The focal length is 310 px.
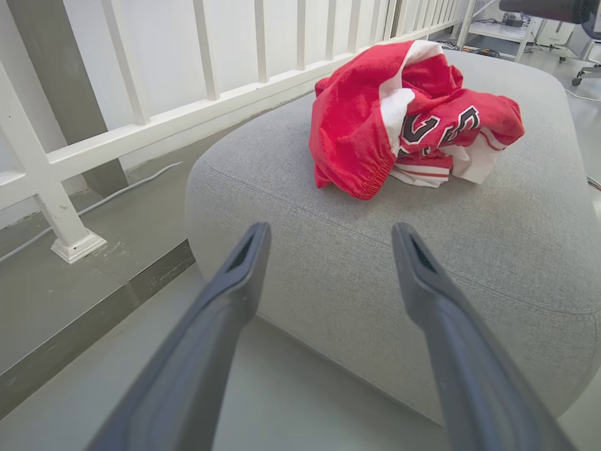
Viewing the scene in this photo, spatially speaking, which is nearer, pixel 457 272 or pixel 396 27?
pixel 457 272

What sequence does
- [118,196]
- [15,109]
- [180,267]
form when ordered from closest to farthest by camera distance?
[15,109] < [180,267] < [118,196]

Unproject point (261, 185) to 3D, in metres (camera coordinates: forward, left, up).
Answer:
(0.378, 0.048, 0.050)

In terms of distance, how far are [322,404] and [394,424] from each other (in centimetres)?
11.6

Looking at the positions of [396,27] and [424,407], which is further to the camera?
[396,27]

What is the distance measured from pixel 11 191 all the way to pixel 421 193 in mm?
603

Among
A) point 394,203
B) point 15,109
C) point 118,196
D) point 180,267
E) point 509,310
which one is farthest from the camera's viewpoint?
point 118,196

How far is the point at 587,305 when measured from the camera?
25.9cm

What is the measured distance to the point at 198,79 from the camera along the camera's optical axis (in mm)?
961

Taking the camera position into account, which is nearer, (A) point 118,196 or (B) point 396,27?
(A) point 118,196

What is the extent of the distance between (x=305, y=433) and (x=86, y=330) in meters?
0.400

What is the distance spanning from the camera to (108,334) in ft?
1.855

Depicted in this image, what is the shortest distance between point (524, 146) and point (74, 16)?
0.883m

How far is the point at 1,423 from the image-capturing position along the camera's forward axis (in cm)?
45.1

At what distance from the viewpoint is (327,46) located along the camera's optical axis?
3.584 ft

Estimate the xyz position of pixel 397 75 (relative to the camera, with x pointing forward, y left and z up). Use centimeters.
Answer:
(30.0, -10.0, 15.4)

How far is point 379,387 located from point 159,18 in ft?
3.256

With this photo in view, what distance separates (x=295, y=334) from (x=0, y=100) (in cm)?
53.3

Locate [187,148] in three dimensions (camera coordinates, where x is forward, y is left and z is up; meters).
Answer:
(0.972, 0.355, 0.245)

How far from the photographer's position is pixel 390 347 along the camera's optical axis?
34.0 centimetres

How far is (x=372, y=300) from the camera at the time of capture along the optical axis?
1.064 ft

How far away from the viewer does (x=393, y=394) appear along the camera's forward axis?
0.393m

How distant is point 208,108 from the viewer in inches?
29.11
